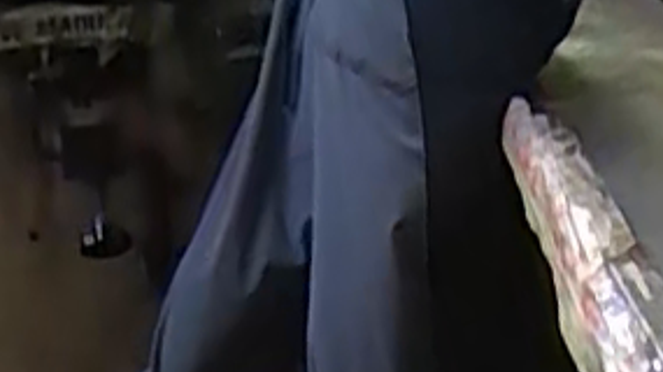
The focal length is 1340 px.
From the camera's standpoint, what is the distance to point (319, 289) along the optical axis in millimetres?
1439

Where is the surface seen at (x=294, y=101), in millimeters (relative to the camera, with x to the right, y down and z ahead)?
(-39, -91, 1454)

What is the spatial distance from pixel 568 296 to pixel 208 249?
0.709m

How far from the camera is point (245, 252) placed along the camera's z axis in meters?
1.505

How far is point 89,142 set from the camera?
1912 mm

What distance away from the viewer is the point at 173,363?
1.529 m

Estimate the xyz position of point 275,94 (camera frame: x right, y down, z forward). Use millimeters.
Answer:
(-61, -100, 1492)

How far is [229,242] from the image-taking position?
4.953ft

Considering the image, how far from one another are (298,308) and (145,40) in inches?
17.27

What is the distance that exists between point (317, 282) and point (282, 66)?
0.235 metres

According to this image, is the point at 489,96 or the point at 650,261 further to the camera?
the point at 489,96

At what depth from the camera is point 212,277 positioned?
5.021ft

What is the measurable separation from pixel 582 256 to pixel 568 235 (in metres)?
0.043

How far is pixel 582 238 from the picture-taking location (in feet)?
2.898

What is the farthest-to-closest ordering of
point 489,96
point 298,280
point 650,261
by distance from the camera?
point 298,280 → point 489,96 → point 650,261

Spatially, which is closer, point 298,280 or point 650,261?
point 650,261

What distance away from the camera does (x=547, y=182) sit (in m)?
0.987

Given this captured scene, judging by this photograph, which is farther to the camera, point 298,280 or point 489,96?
point 298,280

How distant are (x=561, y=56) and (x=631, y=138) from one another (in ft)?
0.664

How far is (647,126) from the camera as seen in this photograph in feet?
4.004

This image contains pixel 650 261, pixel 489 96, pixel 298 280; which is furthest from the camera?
pixel 298 280

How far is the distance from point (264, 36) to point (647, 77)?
1.445ft

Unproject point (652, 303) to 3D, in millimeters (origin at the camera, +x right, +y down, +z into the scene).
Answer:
(189, 69, 776)
